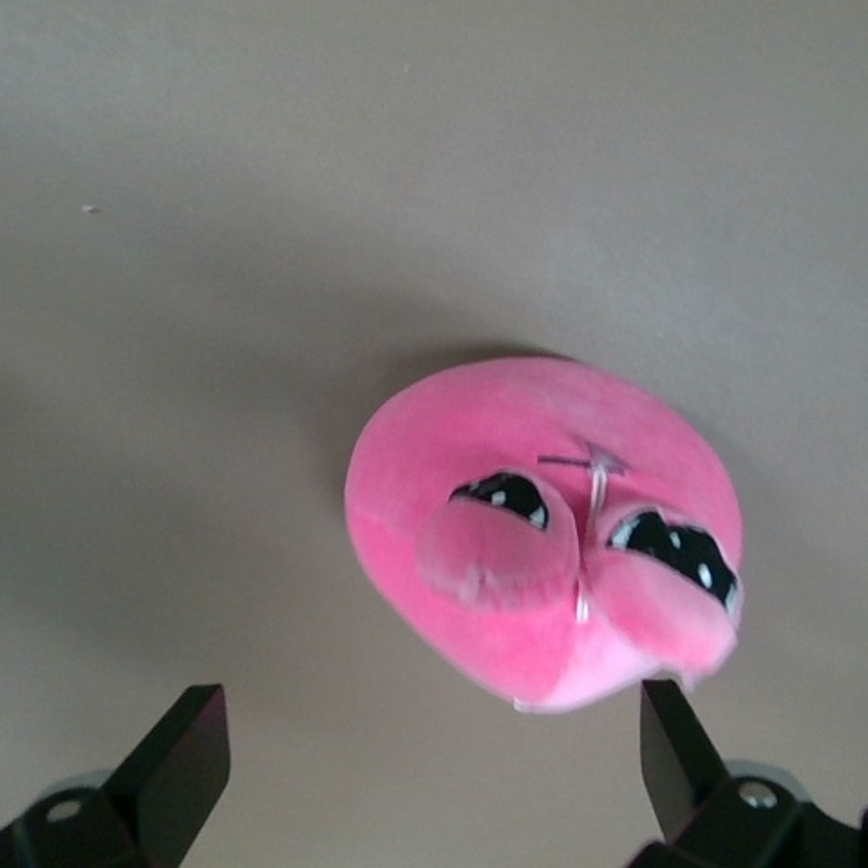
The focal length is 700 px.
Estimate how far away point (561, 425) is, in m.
0.27
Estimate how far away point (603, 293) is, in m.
0.37
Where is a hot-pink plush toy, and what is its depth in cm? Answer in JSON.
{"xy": [543, 516], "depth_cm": 22.6}
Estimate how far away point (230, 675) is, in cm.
42.7
